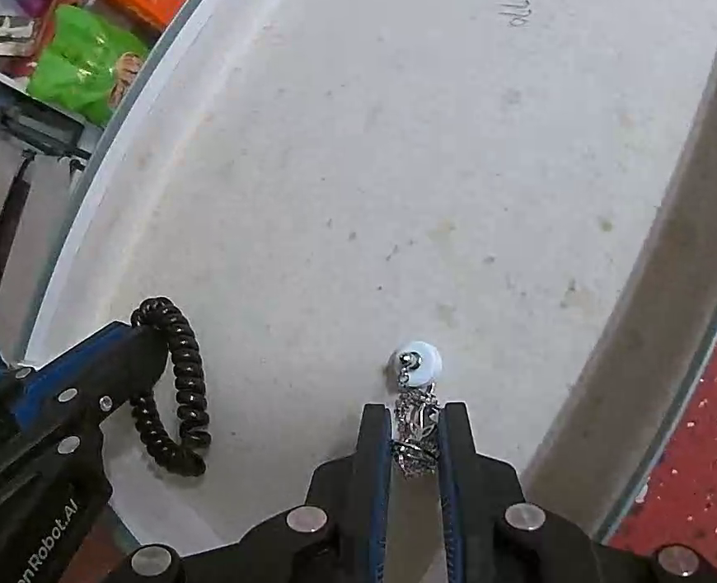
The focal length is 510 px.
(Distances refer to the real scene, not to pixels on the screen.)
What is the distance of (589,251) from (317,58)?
0.12 meters

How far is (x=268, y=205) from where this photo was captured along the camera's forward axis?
6.50 inches

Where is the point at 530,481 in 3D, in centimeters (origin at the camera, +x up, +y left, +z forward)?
(-4.6, -4.1, 11.1)

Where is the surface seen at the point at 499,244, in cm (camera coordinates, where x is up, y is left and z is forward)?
(1.2, -3.6, 12.7)

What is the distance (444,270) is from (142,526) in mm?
145

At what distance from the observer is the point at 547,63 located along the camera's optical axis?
0.426 feet

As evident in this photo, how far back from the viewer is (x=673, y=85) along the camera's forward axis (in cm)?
11.1

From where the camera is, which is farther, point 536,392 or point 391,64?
point 391,64

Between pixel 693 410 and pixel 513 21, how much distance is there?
0.408 feet

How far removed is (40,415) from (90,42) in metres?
1.27

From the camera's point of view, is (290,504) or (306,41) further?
(306,41)

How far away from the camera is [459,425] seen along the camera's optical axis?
10.1 cm

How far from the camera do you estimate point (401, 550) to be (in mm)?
122

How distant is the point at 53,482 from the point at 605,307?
0.14m

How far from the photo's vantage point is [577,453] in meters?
0.11

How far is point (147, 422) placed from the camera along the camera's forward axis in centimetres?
15.9

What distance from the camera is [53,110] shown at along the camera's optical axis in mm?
1131

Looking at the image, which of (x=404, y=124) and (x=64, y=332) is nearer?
(x=404, y=124)

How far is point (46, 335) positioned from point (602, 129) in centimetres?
22.3

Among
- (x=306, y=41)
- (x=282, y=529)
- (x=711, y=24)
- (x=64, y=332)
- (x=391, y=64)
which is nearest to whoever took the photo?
(x=282, y=529)

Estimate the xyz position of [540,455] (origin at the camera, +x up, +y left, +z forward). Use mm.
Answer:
(-40, -43, 111)

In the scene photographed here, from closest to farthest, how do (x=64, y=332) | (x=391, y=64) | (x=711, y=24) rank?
(x=711, y=24) → (x=391, y=64) → (x=64, y=332)

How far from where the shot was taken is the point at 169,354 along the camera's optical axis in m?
0.17
